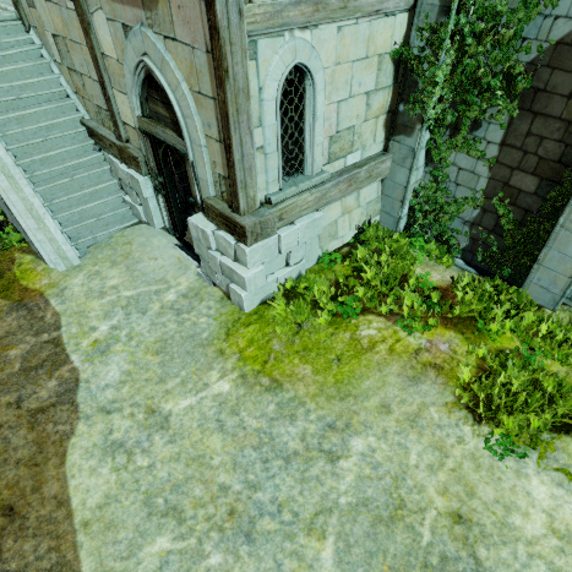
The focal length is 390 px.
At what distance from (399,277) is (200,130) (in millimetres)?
4316

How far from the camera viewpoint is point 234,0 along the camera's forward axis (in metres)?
5.17

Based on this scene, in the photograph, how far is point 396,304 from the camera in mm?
7459

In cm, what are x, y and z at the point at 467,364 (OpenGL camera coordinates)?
(291, -127, -603)

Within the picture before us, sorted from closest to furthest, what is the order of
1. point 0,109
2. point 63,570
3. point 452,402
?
point 63,570 < point 452,402 < point 0,109

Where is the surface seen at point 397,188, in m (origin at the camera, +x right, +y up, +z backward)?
(2.52, 2.13, -8.90)

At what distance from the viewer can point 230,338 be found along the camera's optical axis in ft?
24.0

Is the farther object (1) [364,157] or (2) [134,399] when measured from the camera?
(1) [364,157]

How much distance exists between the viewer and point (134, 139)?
9036 millimetres

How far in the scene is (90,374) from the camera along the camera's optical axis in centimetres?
682

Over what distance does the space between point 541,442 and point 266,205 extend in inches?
226

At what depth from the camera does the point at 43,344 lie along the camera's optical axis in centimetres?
737

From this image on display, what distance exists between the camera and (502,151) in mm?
7457

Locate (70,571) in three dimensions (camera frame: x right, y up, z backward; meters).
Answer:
(-2.61, -3.48, -4.55)

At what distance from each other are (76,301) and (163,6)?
5.43 meters

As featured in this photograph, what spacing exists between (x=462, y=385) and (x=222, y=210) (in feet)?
16.2

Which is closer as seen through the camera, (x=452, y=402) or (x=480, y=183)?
(x=452, y=402)

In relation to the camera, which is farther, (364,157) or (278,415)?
(364,157)

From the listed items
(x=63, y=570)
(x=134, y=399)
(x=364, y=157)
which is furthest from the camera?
(x=364, y=157)

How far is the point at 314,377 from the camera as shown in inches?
257

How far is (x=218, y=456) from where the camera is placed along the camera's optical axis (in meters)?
5.58

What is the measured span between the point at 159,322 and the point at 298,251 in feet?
9.95

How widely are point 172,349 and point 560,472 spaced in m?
6.37
